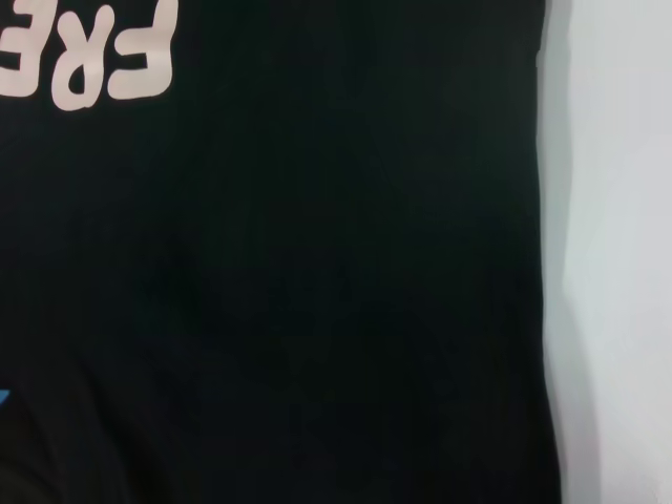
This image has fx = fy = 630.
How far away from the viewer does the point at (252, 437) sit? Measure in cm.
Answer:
That's 23.3 centimetres.
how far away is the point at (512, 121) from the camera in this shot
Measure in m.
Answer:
0.217 metres from the camera.
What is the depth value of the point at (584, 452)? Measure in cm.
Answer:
Roughly 19.7 centimetres from the viewpoint.
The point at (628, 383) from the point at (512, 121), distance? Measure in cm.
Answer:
About 9.2 centimetres.
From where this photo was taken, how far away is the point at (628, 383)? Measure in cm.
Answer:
About 19.5 centimetres.
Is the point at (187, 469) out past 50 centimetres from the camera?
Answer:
no
